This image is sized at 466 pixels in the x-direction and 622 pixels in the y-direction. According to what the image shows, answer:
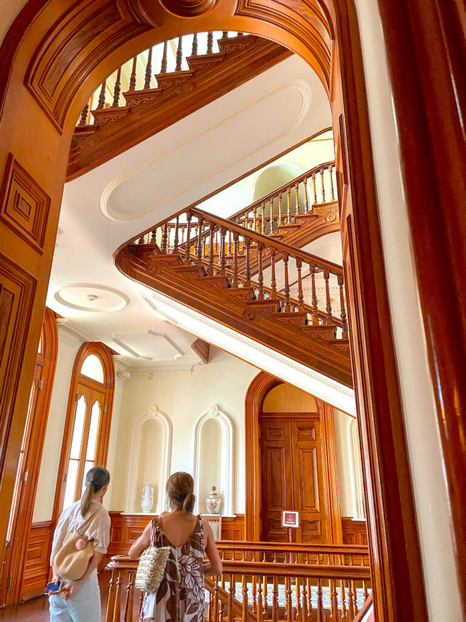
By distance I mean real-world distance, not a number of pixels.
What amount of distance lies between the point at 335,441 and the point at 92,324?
4.77 m

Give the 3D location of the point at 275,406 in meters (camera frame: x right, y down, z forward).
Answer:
(0.85, 1.90, 8.49)

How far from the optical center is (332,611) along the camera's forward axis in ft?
10.5

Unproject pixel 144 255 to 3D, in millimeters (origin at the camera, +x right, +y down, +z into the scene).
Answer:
(-1068, -671, 5164)

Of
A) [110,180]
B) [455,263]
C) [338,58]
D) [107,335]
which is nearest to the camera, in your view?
[455,263]

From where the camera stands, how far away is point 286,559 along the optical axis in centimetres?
515

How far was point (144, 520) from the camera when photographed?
7.90 m

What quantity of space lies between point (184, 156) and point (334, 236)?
428 cm

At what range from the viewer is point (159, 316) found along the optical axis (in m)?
6.57

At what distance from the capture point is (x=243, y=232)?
502 cm

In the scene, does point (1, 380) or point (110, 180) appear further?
point (110, 180)

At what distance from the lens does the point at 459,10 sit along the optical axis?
0.68 m

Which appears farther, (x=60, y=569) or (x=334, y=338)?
(x=334, y=338)

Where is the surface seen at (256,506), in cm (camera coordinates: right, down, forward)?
(43, 348, 760)

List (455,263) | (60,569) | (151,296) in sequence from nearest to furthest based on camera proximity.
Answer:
(455,263)
(60,569)
(151,296)

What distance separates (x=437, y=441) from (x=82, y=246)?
4714 mm

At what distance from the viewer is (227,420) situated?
8.32 m

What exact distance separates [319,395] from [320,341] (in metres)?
1.51

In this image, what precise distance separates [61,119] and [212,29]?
1.06 meters

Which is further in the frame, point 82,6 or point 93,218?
point 93,218

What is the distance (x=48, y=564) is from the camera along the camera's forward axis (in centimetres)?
645

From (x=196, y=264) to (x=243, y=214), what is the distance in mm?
2468

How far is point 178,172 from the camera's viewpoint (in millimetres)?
4043
